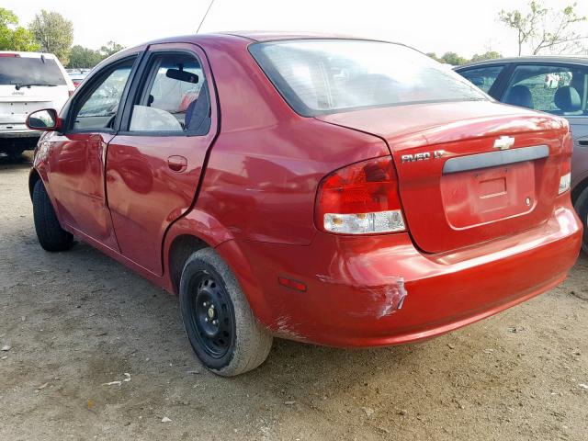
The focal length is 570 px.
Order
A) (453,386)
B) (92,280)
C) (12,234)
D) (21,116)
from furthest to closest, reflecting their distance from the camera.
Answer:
1. (21,116)
2. (12,234)
3. (92,280)
4. (453,386)

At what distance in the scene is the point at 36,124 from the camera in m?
4.14

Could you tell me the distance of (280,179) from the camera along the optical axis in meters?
2.26

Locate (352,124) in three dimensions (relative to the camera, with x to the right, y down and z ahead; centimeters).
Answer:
(23, -38, 226)

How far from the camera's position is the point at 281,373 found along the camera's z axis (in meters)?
2.91

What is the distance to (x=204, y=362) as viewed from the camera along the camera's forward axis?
9.53ft

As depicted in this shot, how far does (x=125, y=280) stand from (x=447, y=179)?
2783 mm

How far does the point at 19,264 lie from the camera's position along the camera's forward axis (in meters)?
4.59

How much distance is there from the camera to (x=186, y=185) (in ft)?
8.95

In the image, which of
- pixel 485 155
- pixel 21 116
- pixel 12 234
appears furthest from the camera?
pixel 21 116

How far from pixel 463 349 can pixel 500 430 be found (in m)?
0.72

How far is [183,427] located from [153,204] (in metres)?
1.15

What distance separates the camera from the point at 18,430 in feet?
8.07

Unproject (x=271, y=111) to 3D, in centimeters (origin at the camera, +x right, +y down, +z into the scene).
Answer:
(-10, -46, 243)

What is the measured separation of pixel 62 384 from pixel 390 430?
1.61 metres

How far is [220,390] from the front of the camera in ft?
9.06

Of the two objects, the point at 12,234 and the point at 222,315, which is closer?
the point at 222,315

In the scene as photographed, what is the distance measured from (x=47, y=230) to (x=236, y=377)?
2691mm

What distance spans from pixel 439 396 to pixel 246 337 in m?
0.95

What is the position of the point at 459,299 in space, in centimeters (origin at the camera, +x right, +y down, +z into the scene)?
(66, 31, 226)

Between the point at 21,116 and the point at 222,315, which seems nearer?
the point at 222,315

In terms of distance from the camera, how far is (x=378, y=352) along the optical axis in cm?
310

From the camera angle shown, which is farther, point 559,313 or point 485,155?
point 559,313
